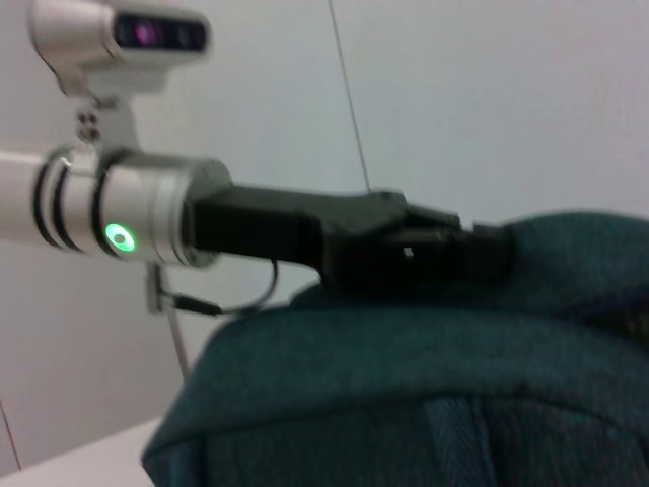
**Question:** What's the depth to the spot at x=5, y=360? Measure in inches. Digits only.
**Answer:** 46.3

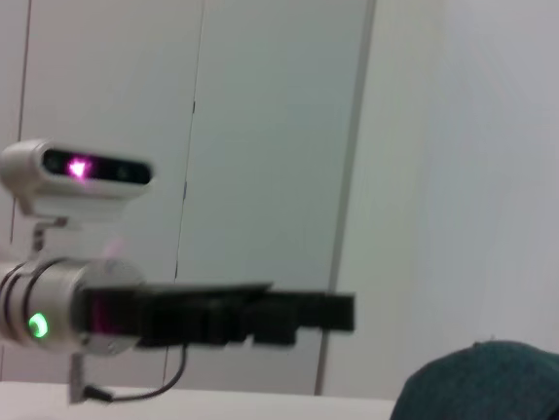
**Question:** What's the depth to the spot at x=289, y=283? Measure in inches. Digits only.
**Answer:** 51.4

